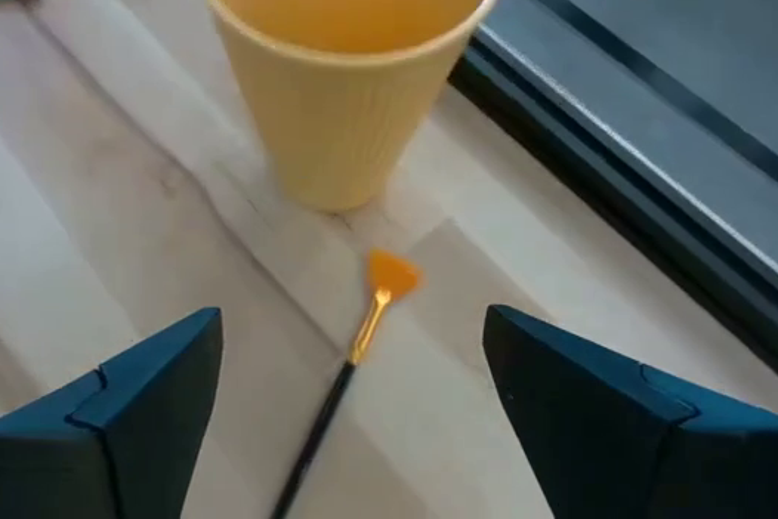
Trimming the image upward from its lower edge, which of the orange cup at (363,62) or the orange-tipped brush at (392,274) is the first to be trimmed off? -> the orange-tipped brush
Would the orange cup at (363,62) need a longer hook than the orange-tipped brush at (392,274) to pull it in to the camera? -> no
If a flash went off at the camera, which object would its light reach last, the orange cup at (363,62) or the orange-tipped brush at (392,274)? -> the orange-tipped brush
